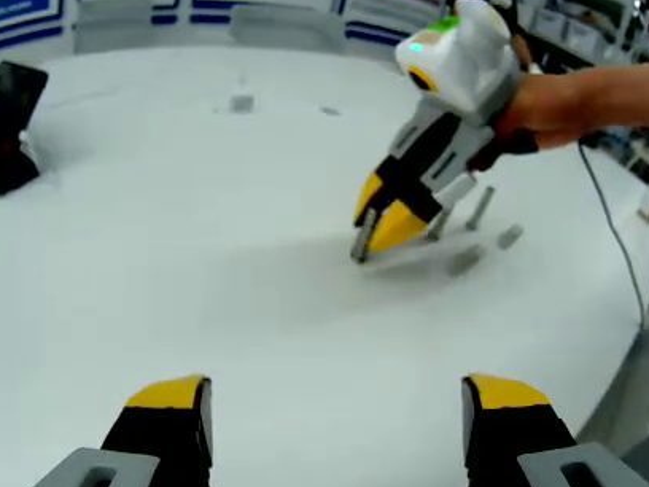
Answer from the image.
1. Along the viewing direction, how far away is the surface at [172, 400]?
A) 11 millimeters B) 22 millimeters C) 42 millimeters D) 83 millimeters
D
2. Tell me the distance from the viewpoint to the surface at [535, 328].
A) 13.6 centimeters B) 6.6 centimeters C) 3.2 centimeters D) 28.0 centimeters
D
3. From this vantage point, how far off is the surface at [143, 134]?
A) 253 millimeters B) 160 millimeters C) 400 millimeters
C
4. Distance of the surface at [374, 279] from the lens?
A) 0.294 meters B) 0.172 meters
A
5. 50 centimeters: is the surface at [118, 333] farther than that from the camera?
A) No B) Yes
A
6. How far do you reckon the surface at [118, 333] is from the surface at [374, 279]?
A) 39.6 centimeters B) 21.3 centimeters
B
